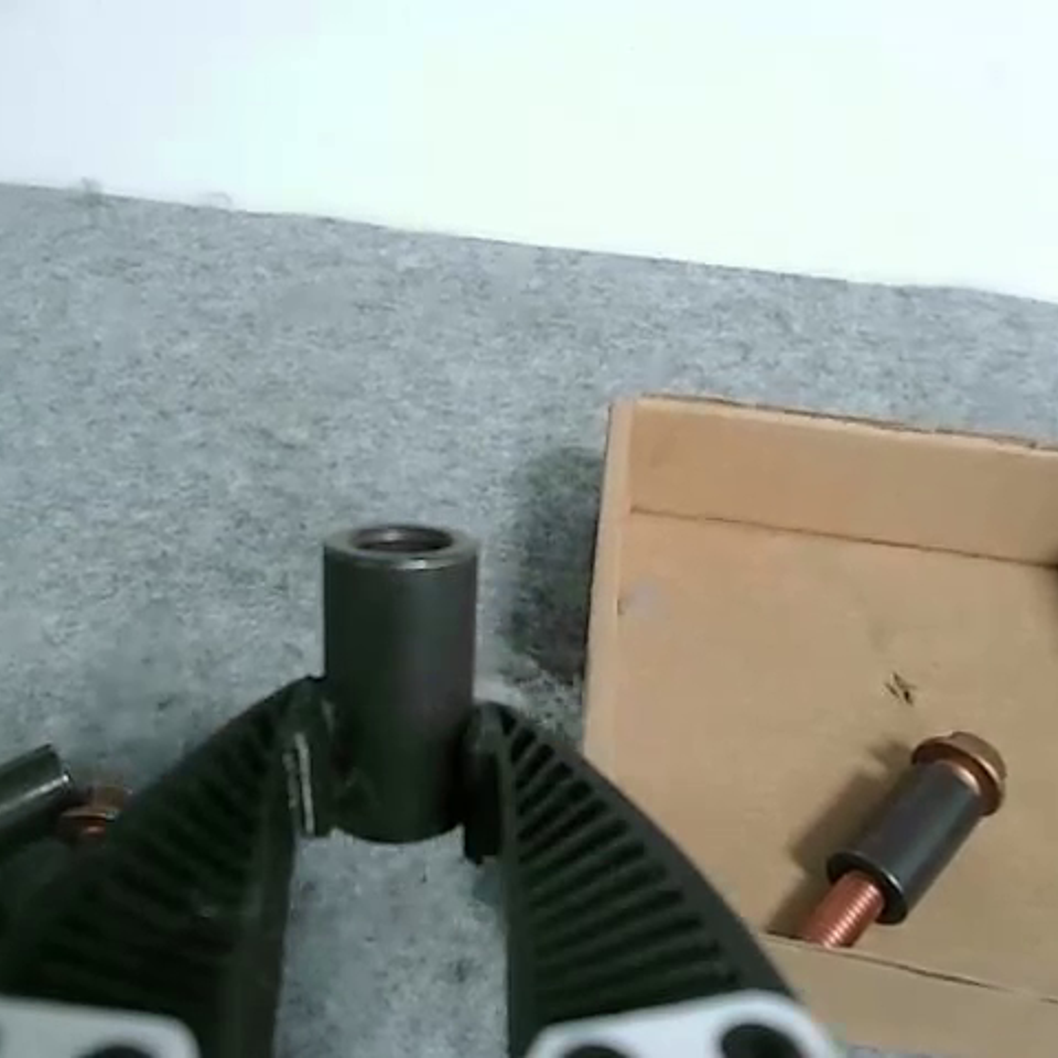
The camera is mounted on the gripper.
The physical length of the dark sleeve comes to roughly 4 centimeters.
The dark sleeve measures 2 centimeters across.
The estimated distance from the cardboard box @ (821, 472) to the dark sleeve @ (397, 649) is 21 centimeters.
